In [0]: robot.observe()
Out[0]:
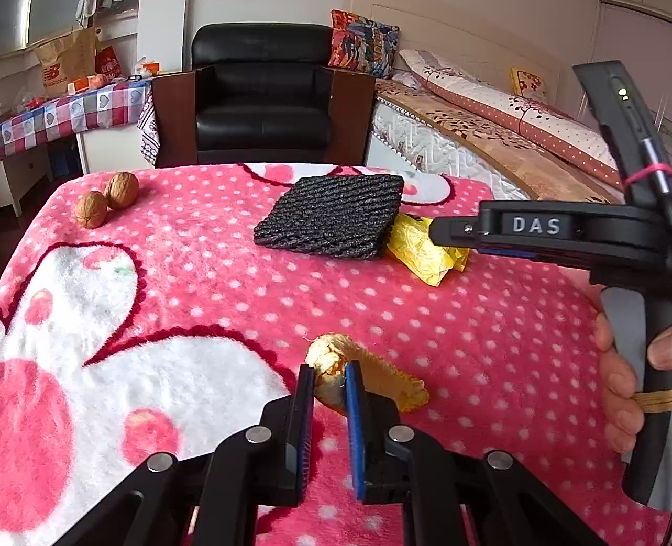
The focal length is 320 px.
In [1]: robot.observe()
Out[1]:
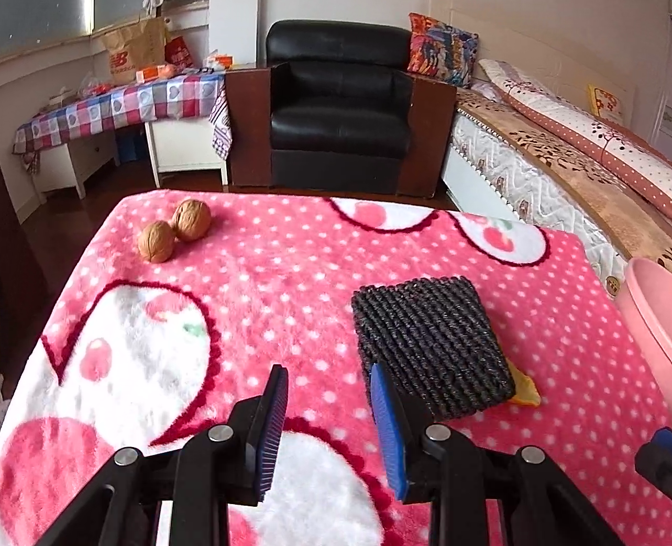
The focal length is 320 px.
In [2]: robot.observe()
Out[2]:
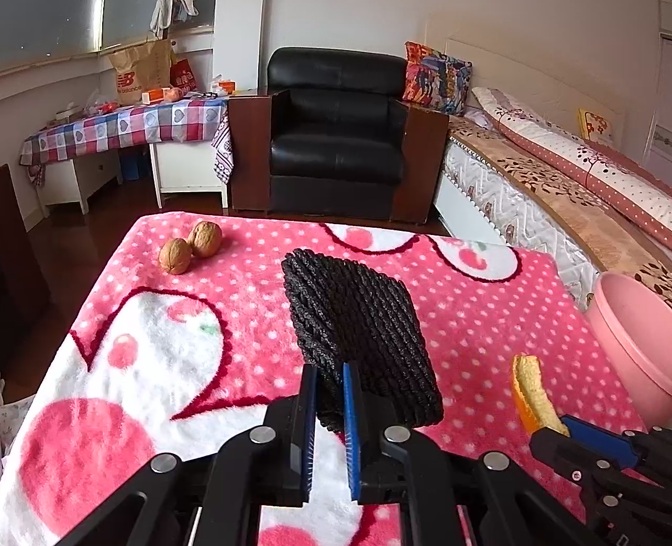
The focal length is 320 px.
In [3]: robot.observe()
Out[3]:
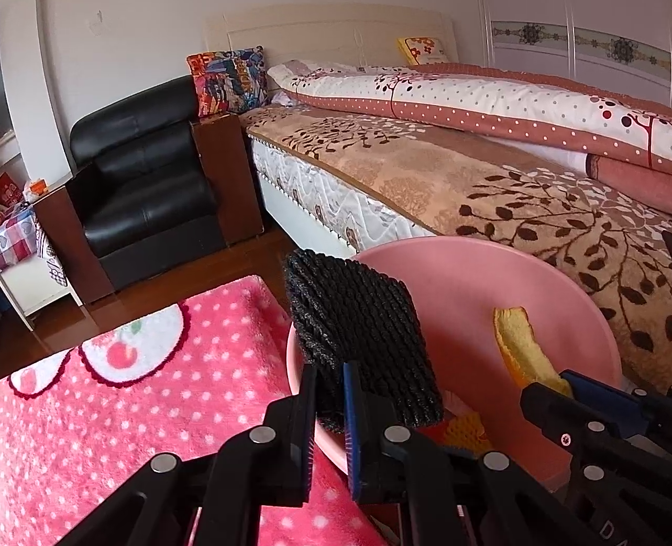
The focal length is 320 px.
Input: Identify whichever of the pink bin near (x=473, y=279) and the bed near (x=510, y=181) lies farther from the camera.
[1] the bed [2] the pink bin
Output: [1] the bed
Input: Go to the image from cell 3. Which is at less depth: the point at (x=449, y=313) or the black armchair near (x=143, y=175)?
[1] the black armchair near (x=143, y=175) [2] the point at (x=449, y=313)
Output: [2] the point at (x=449, y=313)
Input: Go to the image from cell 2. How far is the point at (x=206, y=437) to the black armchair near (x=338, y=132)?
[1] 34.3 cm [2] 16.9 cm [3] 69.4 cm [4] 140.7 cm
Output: [4] 140.7 cm
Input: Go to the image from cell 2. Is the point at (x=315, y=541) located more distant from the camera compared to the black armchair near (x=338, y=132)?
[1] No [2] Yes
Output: [1] No
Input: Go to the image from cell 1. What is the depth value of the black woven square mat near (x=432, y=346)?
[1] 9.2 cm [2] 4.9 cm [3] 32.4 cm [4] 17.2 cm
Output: [4] 17.2 cm
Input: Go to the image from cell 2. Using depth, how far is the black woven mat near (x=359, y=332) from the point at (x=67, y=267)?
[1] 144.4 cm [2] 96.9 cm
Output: [1] 144.4 cm
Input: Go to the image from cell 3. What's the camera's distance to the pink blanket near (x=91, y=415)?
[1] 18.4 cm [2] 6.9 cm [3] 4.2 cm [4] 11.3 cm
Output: [1] 18.4 cm
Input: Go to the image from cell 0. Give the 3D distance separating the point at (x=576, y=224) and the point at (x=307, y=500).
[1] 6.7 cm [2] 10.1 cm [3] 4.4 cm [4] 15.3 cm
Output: [4] 15.3 cm
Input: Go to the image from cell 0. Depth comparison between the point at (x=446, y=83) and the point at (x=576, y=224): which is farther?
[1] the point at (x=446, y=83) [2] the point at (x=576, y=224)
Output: [1] the point at (x=446, y=83)
